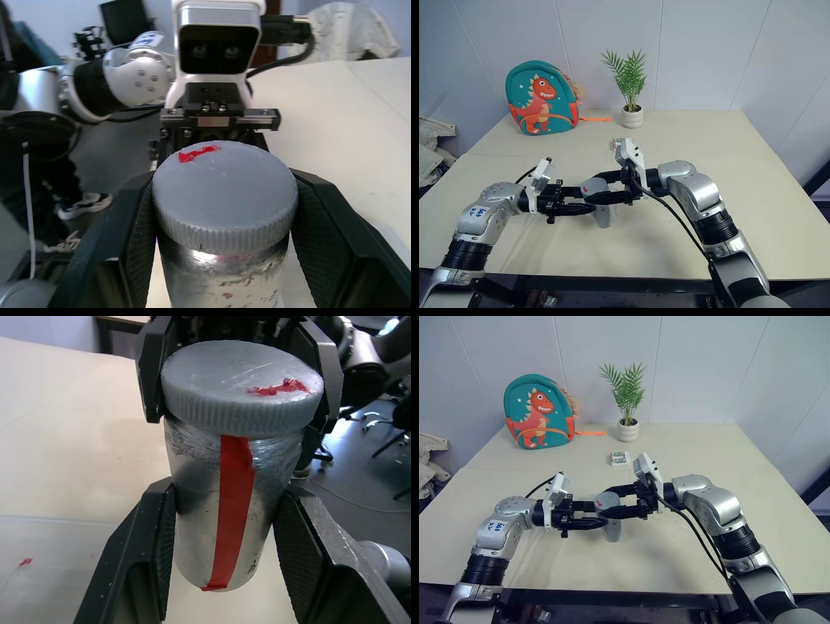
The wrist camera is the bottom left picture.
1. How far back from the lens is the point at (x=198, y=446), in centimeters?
About 6.9 centimeters
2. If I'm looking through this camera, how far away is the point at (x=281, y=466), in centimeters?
About 7.2 centimeters
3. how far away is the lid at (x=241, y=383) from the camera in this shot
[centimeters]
About 6.7 centimeters
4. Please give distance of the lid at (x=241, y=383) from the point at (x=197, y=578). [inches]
About 3.1 inches
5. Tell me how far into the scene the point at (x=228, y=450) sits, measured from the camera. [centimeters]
About 6.7 centimeters
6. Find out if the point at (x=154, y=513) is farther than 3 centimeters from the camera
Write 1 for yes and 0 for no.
1
